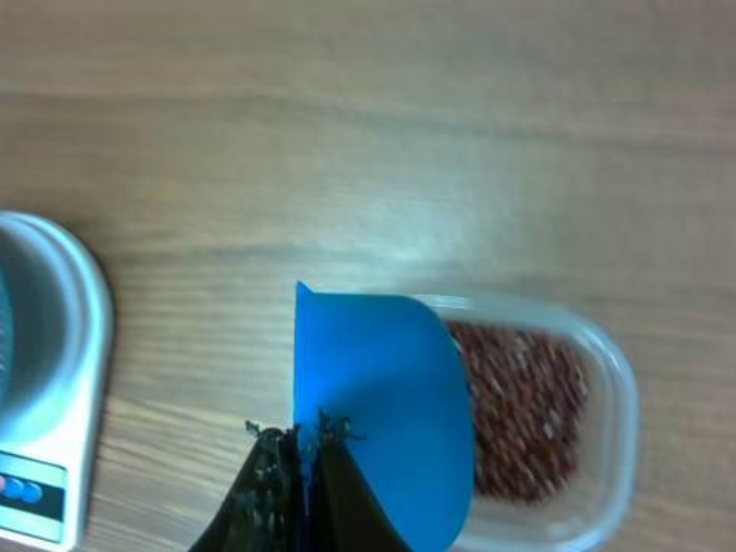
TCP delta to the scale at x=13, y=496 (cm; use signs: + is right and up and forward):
(-21, -21, 17)
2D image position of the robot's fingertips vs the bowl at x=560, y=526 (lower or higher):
higher
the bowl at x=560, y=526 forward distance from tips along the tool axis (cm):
9
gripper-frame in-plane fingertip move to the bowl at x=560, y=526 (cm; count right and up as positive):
(12, -14)
